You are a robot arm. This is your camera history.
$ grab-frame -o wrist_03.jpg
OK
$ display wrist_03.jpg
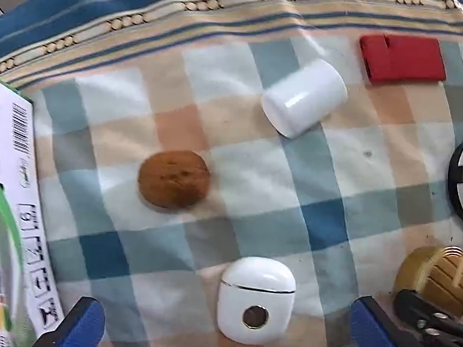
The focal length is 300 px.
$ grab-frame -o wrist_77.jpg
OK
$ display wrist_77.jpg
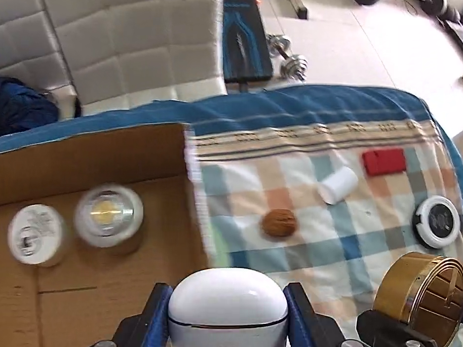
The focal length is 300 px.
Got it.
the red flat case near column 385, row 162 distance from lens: 15 inches
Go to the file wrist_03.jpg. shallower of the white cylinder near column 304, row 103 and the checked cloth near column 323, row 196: the white cylinder
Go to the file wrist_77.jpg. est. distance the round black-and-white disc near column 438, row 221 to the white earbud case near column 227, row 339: 15 inches
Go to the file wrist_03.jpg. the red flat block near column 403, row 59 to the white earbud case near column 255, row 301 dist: 7 inches
